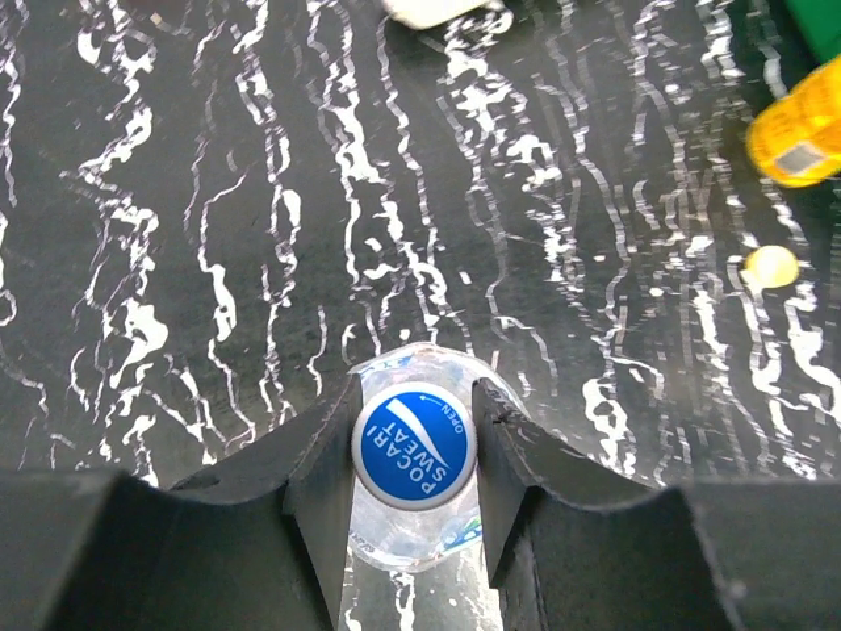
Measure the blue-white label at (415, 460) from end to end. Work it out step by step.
Actual size ≈ 2.4 cm
Edge pixels: (415, 392), (415, 500)
Size in the image = 500 − 392 = 108 px
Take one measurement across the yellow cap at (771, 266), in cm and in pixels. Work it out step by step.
Actual size ≈ 3.3 cm
Edge pixels: (771, 246), (771, 288)
Size in the image = 288 − 246 = 42 px
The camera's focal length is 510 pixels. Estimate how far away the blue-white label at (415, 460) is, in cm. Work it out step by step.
Distance = focal length × actual size / size in the image = 510 × 2.4 / 108 = 11.3 cm
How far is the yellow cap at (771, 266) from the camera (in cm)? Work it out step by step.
Distance = focal length × actual size / size in the image = 510 × 3.3 / 42 = 40.1 cm
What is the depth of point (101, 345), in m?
0.336
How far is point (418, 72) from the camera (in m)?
0.395
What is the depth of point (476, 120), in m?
0.392
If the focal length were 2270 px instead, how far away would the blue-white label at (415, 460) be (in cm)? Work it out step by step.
Distance = focal length × actual size / size in the image = 2270 × 2.4 / 108 = 50.4 cm
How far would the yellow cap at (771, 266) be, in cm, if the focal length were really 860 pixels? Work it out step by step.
Distance = focal length × actual size / size in the image = 860 × 3.3 / 42 = 67.6 cm
